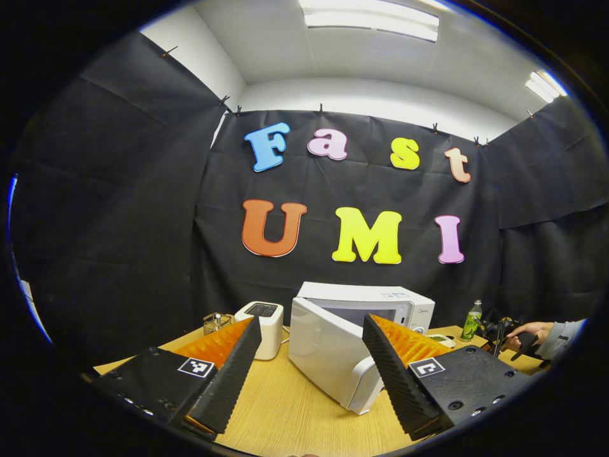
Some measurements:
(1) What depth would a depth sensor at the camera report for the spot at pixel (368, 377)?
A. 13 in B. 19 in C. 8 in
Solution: C
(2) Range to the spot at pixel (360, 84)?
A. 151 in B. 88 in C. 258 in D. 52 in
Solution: D
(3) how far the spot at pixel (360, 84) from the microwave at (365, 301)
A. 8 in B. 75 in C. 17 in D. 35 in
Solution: B
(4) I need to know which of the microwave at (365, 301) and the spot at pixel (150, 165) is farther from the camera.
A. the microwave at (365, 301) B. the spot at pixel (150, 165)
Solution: B
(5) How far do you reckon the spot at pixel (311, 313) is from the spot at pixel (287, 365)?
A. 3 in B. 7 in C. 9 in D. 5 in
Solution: C
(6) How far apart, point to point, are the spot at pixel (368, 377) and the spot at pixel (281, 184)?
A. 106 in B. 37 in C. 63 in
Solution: B
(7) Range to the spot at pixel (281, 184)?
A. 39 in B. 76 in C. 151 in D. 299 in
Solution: A
